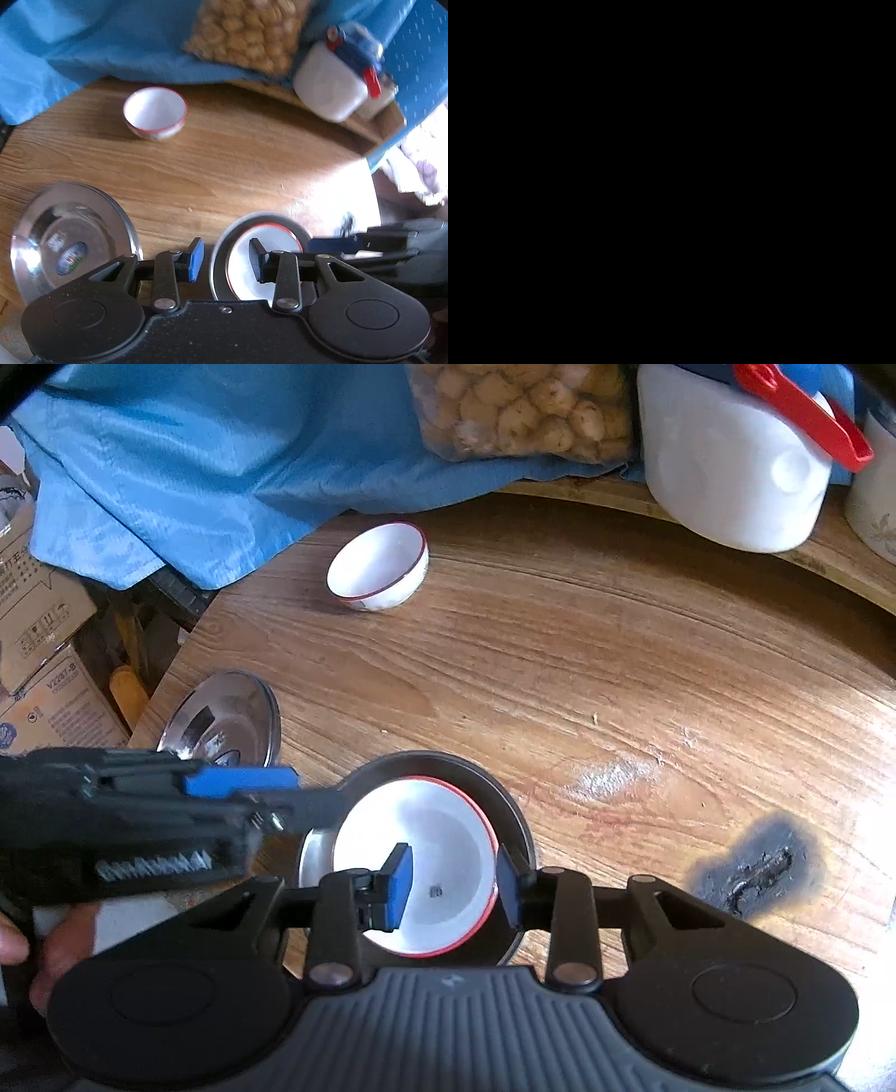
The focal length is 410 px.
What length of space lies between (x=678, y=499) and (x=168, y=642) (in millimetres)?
1095

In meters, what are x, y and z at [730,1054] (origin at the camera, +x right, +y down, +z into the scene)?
(0.034, 0.037, 0.032)

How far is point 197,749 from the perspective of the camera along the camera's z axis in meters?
0.326

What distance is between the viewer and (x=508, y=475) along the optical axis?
24.0 cm

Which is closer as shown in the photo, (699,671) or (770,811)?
(770,811)

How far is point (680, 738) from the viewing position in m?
0.215

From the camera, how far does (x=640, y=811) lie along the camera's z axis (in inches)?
8.21

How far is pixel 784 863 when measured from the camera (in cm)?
16.8

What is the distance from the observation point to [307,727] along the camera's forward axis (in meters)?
0.305

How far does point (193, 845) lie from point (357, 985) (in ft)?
0.241

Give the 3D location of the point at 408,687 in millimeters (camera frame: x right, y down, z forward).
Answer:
(-32, -45, 286)

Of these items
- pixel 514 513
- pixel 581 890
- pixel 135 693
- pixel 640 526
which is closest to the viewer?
pixel 581 890

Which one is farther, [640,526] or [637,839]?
[640,526]

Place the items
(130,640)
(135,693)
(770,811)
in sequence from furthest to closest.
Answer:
1. (130,640)
2. (135,693)
3. (770,811)

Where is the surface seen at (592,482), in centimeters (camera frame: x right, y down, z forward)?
(9.0, -17.6, 21.9)

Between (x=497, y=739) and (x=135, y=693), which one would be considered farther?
(x=135, y=693)

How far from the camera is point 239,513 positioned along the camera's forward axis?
0.388 metres

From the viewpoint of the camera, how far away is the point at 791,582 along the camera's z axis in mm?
216

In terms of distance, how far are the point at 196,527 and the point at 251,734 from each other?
27.8 centimetres

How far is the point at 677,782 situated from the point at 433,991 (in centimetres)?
20.0

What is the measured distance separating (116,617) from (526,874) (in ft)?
3.017

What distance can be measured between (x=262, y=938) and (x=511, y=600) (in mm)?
275

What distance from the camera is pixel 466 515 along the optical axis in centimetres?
33.5
